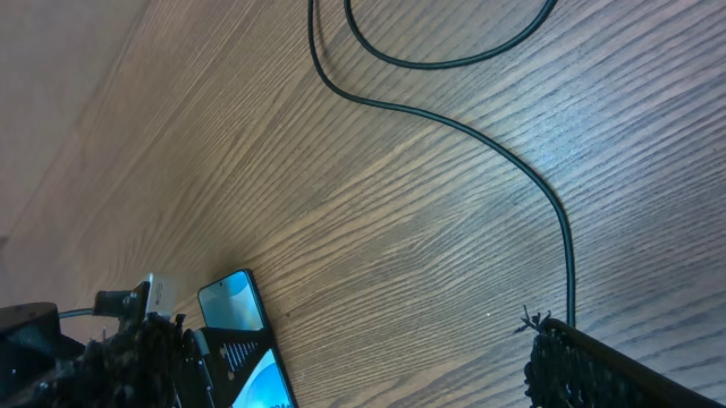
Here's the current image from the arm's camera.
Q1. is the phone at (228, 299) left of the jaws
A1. yep

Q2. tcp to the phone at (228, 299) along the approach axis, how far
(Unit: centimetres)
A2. About 24.2 cm along the axis.

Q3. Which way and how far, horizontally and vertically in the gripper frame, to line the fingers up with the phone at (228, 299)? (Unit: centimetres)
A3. The gripper should go 14.2 cm to the left and 18.8 cm down.

